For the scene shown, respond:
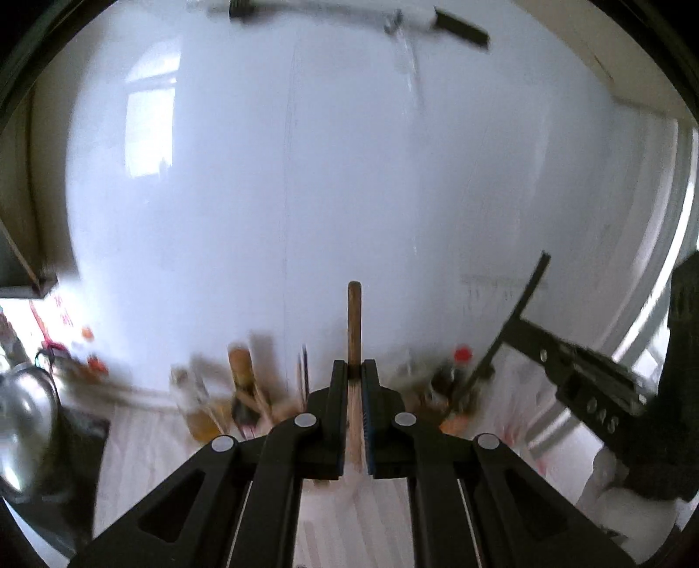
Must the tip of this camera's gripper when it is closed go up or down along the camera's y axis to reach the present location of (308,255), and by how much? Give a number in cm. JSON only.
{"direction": "up", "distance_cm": 8.2}

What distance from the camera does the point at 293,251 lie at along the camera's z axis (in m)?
0.30

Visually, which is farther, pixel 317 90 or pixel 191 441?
pixel 191 441

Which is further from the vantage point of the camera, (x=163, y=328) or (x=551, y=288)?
(x=551, y=288)

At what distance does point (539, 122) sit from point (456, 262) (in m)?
0.24

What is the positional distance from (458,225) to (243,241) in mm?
261

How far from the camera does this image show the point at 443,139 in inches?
9.45

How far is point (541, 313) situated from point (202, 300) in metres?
0.61

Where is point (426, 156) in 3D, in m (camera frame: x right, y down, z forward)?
(0.088, -0.151, 0.252)

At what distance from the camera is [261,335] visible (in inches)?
14.73

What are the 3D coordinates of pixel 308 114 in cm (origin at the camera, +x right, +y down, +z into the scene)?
(-3.5, -17.4, 21.2)

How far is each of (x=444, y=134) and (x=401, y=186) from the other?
8.0cm

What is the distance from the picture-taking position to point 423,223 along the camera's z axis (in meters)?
0.30

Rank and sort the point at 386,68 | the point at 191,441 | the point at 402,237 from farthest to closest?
the point at 191,441 > the point at 402,237 > the point at 386,68

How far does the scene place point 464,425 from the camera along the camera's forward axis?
0.39m

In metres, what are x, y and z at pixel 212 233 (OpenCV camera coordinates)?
(-0.150, -0.072, 0.272)

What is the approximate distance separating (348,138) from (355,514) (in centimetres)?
53.9

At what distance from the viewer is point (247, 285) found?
32.2 centimetres

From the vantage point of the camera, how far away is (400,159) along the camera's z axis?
0.826 feet

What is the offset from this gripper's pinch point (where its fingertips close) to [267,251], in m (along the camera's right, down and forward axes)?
(-0.089, -0.087, 0.168)

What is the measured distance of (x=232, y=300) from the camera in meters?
0.33

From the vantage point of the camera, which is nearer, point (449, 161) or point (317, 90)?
point (317, 90)

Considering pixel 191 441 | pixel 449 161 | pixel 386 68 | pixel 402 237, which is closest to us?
pixel 386 68

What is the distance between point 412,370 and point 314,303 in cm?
23.4

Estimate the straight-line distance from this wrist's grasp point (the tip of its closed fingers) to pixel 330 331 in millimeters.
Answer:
257

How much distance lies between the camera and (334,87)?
0.20m

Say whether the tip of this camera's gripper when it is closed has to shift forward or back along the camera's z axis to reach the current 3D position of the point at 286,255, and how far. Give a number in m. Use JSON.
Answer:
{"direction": "forward", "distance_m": 0.175}
